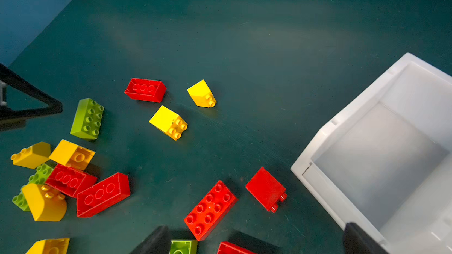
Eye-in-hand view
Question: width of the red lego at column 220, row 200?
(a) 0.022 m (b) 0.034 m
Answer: (b) 0.034 m

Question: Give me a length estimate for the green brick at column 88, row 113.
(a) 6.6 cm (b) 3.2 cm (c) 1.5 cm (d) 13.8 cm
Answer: (a) 6.6 cm

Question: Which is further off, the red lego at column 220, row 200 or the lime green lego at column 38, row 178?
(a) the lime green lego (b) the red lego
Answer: (a) the lime green lego

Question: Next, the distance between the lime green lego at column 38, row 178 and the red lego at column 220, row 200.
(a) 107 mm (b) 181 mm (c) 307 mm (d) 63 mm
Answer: (c) 307 mm

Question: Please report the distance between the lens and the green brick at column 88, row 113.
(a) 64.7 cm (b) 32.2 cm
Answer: (b) 32.2 cm

